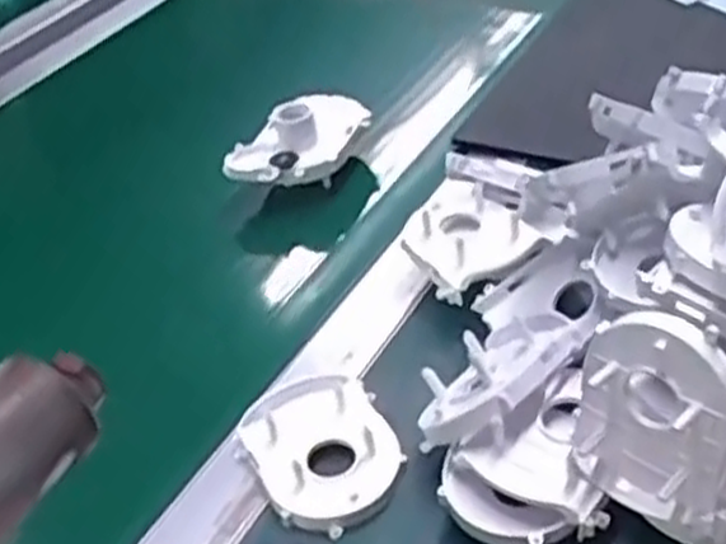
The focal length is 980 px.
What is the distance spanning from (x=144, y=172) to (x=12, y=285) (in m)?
0.191

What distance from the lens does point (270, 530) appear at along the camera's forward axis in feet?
1.479

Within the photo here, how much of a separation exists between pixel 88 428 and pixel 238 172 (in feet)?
1.387

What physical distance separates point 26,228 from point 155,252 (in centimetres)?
13.5

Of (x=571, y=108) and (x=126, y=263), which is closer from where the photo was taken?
(x=571, y=108)

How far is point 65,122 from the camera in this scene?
1004mm

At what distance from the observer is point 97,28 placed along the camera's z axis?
96.5 cm

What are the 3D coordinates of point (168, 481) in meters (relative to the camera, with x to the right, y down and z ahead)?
(-0.216, 0.233, 1.105)

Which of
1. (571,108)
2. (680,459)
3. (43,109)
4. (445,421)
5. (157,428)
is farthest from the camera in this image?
(157,428)

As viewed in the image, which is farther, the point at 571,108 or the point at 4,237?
the point at 4,237

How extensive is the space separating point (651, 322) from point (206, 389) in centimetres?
78.1

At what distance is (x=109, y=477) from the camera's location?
3.591 ft

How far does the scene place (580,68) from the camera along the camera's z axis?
0.864m

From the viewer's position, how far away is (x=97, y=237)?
104.6cm

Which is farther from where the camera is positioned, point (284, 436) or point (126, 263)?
point (126, 263)

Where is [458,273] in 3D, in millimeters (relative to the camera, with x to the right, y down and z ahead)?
(51, 1, 525)

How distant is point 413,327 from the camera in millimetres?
546

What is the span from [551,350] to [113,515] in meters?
0.760

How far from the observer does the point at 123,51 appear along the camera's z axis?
0.977m

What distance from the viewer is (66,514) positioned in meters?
1.052

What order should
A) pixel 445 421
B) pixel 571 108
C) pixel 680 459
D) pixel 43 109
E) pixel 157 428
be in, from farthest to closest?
pixel 157 428, pixel 43 109, pixel 571 108, pixel 445 421, pixel 680 459

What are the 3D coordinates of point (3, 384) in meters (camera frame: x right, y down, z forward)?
(-0.075, 0.023, 0.207)

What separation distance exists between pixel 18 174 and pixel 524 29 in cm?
54.3
